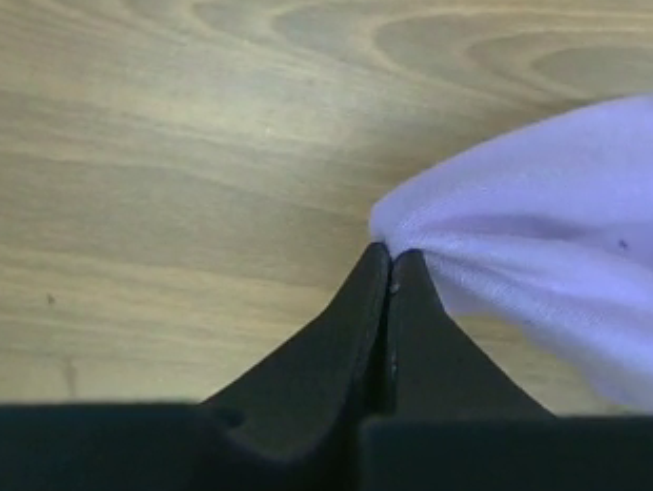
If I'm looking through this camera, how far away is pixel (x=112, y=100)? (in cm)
28.9 cm.
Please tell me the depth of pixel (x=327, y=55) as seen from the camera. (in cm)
28.4 cm.
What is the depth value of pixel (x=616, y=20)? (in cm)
27.9 cm.
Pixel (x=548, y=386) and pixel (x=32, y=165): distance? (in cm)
19.6 cm.
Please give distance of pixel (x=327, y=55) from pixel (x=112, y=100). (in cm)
7.5 cm.
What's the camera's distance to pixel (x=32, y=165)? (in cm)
29.3 cm.
